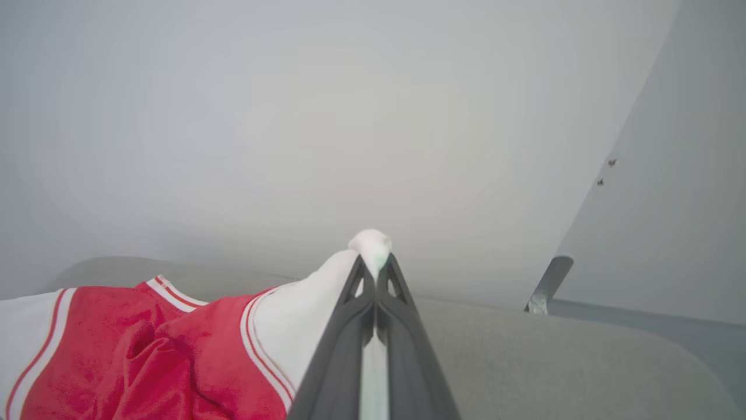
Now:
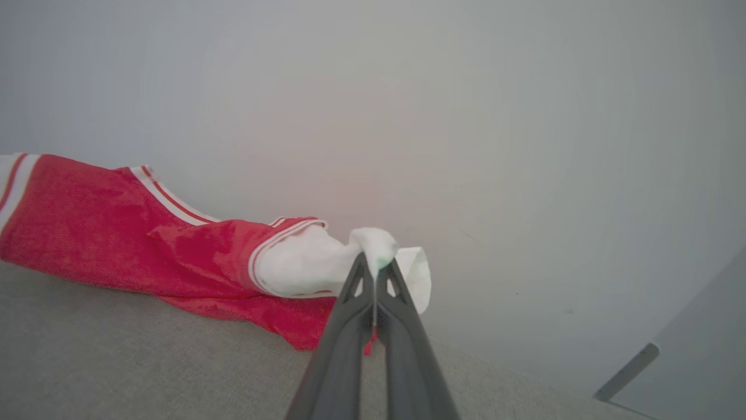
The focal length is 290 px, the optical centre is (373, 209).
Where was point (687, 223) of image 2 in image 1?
[542, 168]
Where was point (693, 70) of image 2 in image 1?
[513, 83]
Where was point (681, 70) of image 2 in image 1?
[505, 85]
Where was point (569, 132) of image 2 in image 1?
[451, 133]
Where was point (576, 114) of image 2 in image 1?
[451, 122]
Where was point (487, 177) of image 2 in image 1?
[412, 167]
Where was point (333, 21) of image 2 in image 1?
[281, 97]
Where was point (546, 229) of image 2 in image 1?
[459, 189]
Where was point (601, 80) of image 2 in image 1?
[459, 100]
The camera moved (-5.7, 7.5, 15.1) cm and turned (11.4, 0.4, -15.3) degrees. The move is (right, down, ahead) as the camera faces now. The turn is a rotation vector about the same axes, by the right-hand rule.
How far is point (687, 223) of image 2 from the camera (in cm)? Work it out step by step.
Same point in image 1: (542, 168)
Lens distortion: too large to triangulate
Depth ~ 25.8 cm
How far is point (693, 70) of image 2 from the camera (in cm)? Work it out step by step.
Same point in image 1: (513, 83)
Lens distortion: too large to triangulate
Depth ~ 20.7 cm
